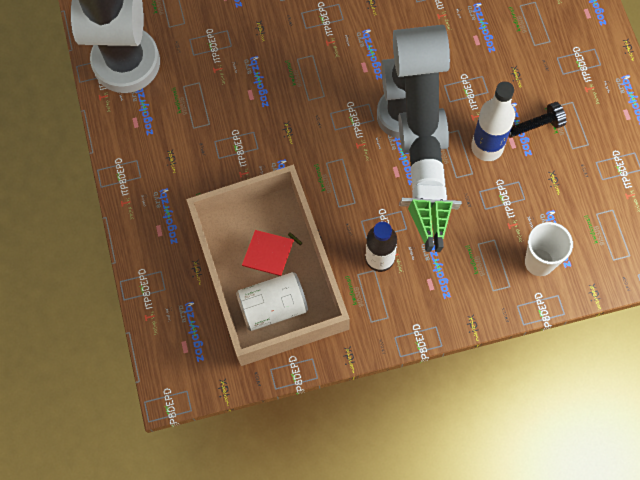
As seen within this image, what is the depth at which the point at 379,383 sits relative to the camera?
2.495 m

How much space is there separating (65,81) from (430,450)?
4.393ft

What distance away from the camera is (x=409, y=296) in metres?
1.870

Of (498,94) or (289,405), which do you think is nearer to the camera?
(498,94)

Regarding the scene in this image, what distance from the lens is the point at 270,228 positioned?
1.914 metres

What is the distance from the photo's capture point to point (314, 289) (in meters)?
1.875

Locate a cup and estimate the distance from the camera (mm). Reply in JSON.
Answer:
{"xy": [547, 248], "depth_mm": 1875}

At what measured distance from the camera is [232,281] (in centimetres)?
188.3

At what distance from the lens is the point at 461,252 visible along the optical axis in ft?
6.215

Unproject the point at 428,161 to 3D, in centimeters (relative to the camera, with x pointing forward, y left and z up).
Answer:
(175.4, -18.1, 13.1)

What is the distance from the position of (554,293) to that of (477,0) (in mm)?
607

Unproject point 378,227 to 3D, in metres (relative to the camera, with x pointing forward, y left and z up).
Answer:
(1.752, -0.097, 0.021)

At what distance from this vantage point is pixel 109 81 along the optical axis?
198.3 centimetres

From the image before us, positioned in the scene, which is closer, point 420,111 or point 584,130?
point 420,111

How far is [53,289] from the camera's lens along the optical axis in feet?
8.496

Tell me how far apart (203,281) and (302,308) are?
200 millimetres

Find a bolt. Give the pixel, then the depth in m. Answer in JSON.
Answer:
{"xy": [551, 117], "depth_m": 1.941}

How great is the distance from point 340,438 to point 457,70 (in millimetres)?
928

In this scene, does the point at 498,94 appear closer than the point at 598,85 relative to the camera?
Yes
